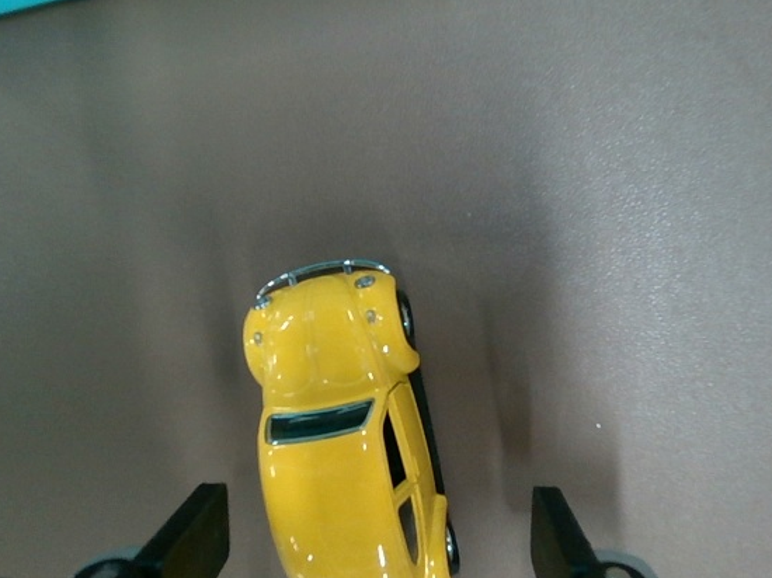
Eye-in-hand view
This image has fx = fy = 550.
Robot, is the yellow beetle car at <357, 505> under 6.4 cm from your finger tips? Write 1 for yes and 0 for no. Answer: 1
